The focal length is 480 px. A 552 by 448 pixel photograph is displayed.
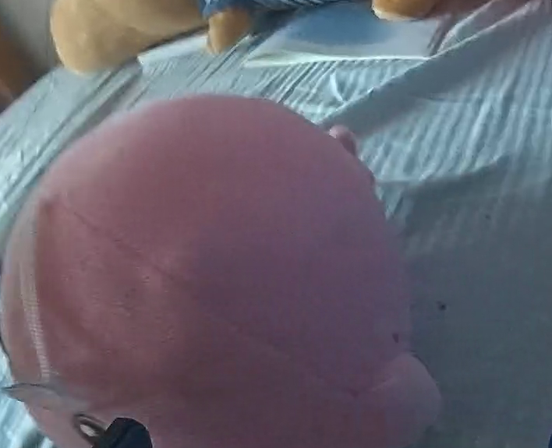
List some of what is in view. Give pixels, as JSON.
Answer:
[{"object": "pink plush toy", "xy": [206, 312]}]

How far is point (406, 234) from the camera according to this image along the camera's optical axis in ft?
0.74

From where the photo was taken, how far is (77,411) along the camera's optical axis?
4.92 inches

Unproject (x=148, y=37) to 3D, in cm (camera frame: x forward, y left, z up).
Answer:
(49.6, 14.6, 20.8)

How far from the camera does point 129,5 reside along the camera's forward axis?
44.2 centimetres

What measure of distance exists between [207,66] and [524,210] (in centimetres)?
34.6

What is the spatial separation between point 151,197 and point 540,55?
282 mm

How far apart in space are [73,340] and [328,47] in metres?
0.32

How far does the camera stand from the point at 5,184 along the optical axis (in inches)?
20.07

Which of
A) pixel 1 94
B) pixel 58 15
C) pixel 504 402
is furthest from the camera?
pixel 1 94

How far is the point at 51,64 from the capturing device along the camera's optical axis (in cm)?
88.6

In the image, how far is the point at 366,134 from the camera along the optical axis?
0.940ft

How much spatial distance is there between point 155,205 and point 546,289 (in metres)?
0.15

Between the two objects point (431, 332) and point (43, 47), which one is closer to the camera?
point (431, 332)

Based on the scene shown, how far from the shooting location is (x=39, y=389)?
128 millimetres

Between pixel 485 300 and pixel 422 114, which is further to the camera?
pixel 422 114

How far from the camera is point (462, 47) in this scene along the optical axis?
307 mm

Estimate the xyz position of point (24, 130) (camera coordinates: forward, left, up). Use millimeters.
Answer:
(612, 360, 140)
